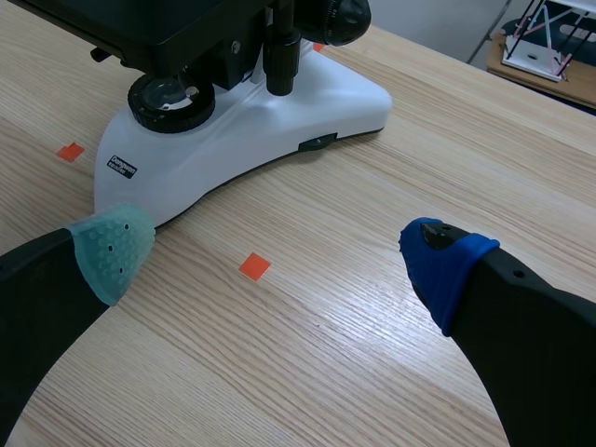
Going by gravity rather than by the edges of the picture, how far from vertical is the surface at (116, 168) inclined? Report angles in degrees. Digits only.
67
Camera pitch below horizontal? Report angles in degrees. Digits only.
59
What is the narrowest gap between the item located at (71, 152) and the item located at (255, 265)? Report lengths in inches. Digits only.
7.7
